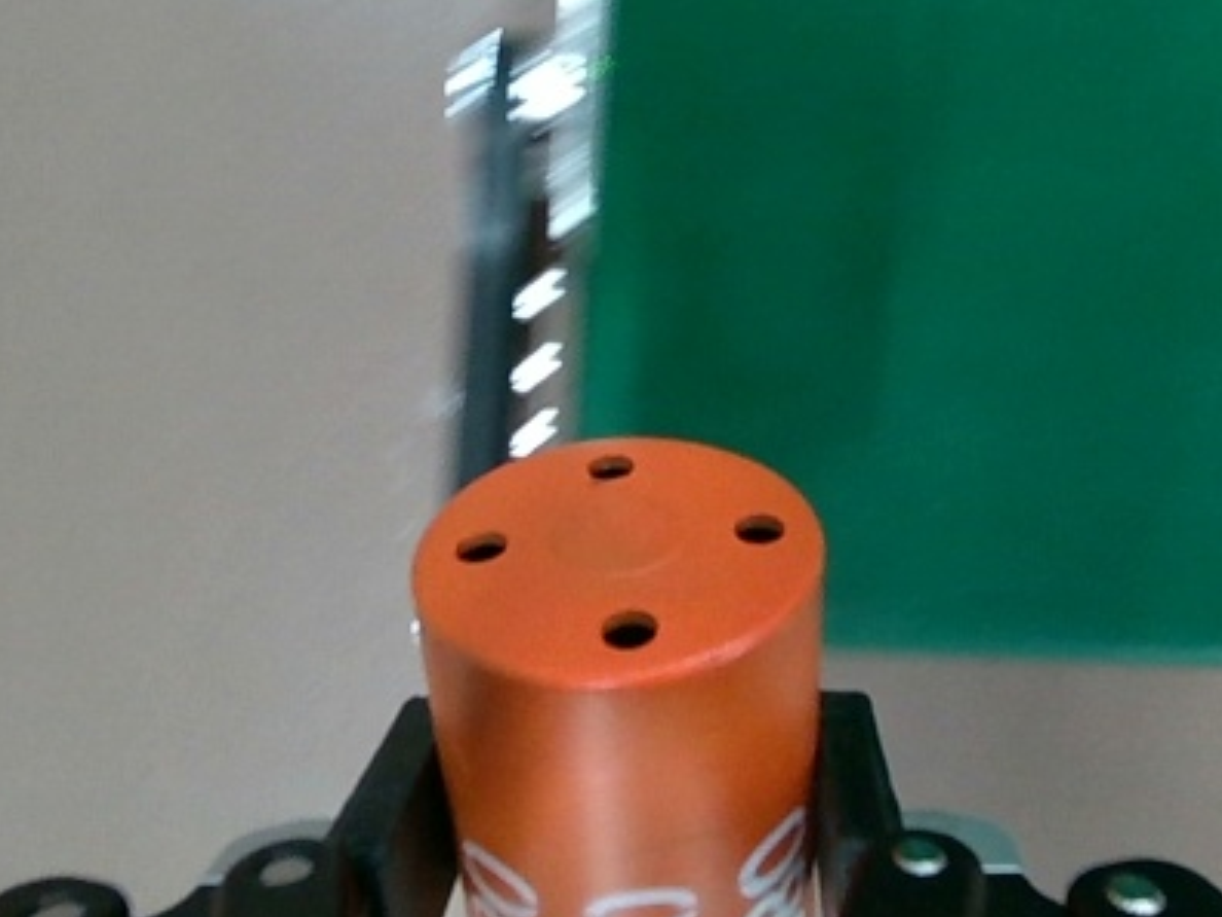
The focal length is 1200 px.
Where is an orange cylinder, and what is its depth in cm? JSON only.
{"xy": [618, 594], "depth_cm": 12.1}
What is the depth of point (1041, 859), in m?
0.339
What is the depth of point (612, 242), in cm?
22.2
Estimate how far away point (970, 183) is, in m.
0.221
